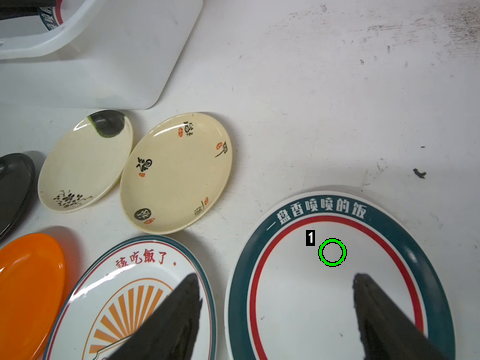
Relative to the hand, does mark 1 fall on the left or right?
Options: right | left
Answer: right
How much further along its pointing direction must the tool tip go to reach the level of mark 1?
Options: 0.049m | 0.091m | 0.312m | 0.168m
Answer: 0.091m
